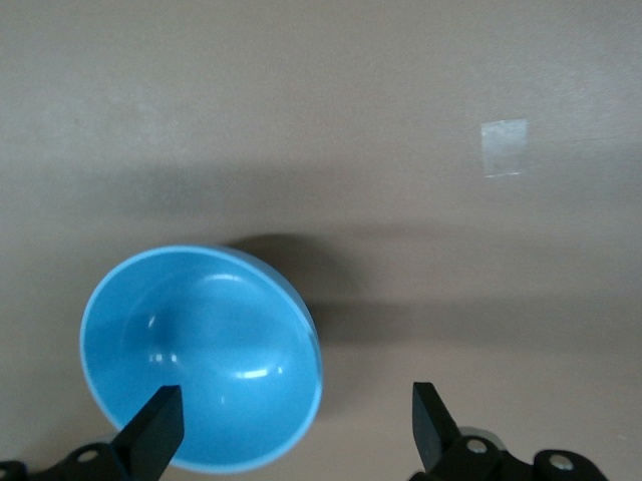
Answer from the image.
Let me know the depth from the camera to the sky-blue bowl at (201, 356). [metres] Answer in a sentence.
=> Measured from the camera, the sky-blue bowl at (201, 356) is 0.259 m away.
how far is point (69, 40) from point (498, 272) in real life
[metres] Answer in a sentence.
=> Measured point to point, point (498, 272) and point (69, 40) are 0.290 m apart.
